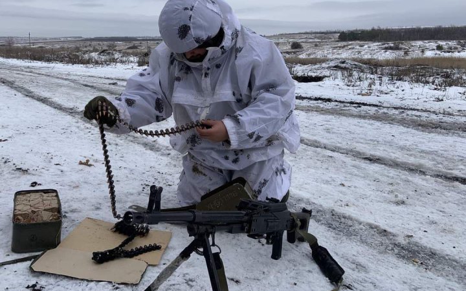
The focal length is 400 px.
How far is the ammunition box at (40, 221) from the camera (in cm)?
226.2
